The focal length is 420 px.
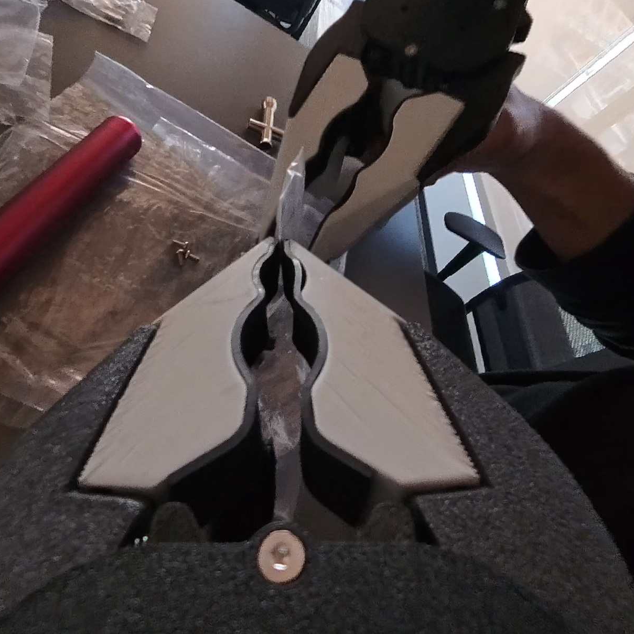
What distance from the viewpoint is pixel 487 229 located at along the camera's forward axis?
1305 mm

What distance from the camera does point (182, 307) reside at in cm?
9.8

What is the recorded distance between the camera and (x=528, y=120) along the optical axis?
0.25m

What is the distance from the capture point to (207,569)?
2.05 inches

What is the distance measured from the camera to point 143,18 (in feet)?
0.82

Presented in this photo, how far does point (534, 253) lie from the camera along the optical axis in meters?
0.36

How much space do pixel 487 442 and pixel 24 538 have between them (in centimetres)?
7.0

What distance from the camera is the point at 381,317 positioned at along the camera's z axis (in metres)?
0.10

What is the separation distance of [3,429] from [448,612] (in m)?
0.14

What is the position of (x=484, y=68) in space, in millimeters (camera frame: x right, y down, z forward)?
(73, -110, 182)

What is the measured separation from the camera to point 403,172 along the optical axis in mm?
180

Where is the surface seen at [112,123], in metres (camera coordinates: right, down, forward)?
(-0.096, -0.092, 0.184)

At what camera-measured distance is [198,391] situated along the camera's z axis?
79 mm

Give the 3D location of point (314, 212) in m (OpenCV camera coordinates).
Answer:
(-0.002, -0.066, 0.254)
